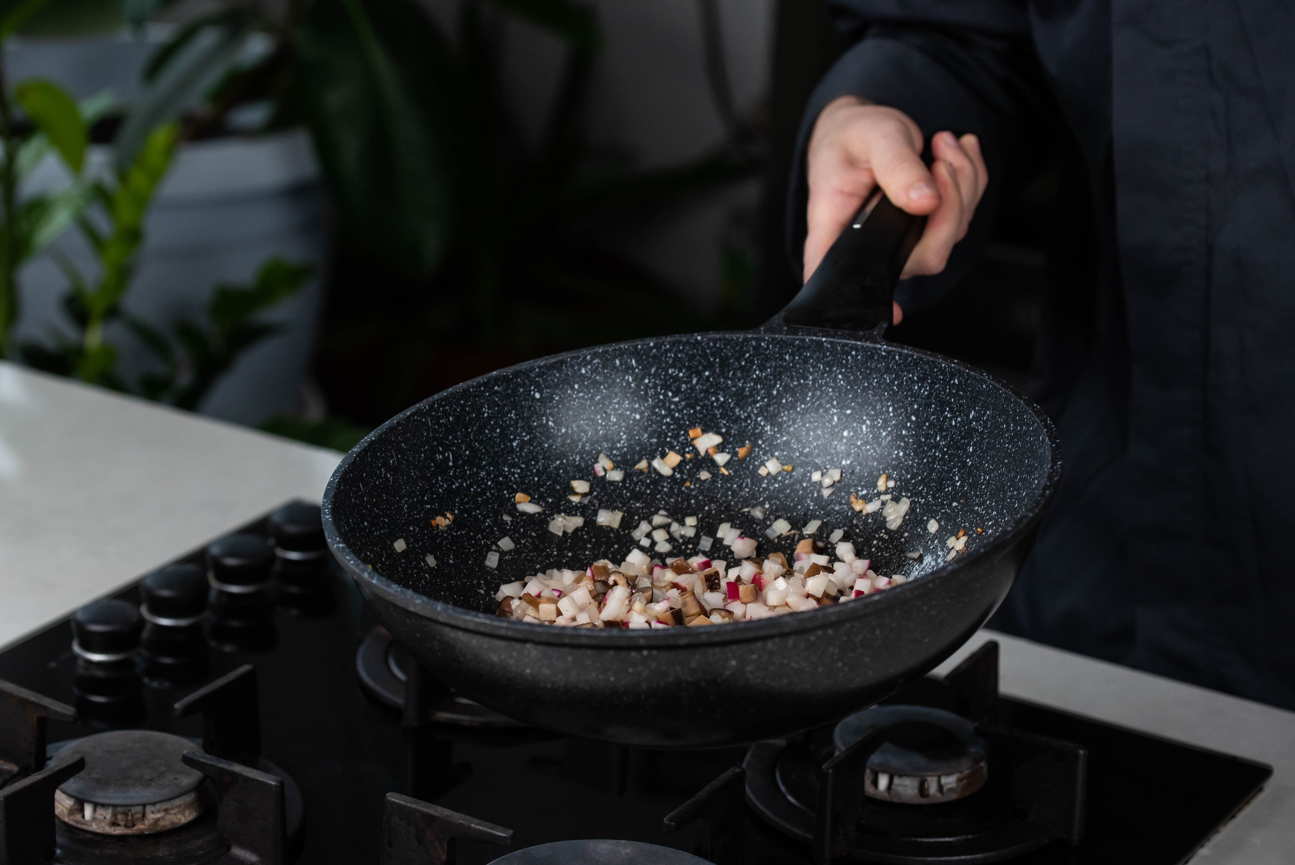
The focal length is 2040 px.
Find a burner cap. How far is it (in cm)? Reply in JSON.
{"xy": [130, 784], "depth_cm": 83.9}
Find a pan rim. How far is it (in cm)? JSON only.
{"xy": [685, 636], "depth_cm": 69.0}
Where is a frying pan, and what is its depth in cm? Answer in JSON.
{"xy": [650, 415], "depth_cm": 93.6}
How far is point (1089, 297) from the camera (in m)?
1.198
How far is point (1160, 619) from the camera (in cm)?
109.3
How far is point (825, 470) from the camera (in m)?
0.931
